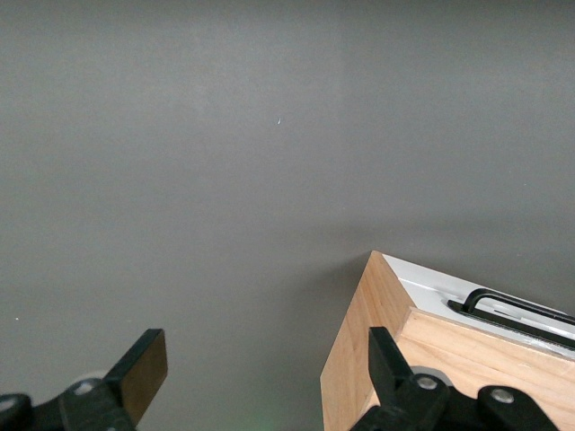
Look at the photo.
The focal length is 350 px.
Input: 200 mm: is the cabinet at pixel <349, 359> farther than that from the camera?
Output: Yes
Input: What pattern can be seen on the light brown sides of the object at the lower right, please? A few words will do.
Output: Wood grain
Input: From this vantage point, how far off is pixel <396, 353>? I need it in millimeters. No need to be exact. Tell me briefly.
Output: Approximately 125 mm.
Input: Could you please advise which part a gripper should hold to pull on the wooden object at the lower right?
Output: The black handle
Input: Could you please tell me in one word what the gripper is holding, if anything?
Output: Nothing
